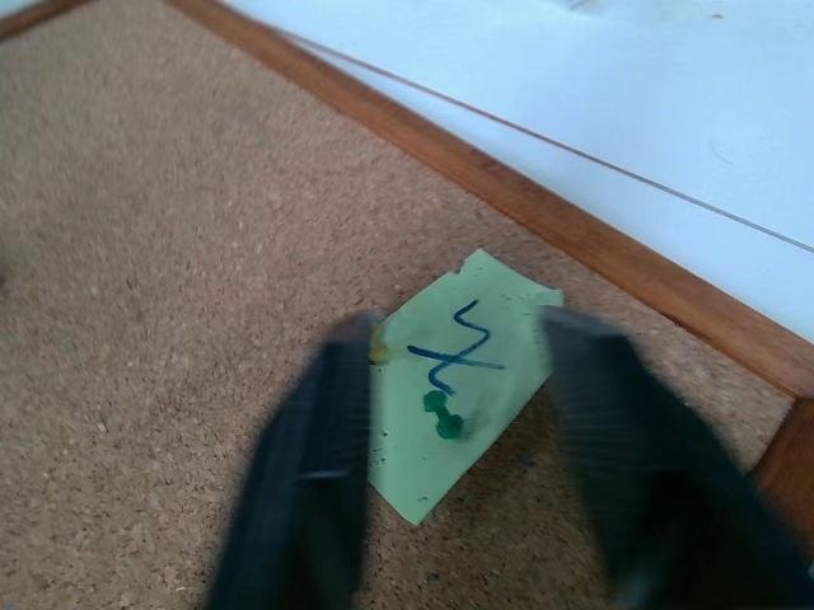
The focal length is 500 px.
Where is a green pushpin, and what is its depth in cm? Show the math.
Position in the image: (440, 417)
Edges: (431, 392), (457, 438)
Size in pixels = sqrt((457 - 431)^2 + (438 - 392)^2) = 53 px
Physical size ≈ 1.5 cm
Depth = focal length * physical size / size in pixels = 500 * 1.5 / 53 = 14.2 cm
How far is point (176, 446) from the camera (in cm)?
13.8
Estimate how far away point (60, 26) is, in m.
0.258
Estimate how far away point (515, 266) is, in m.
0.164
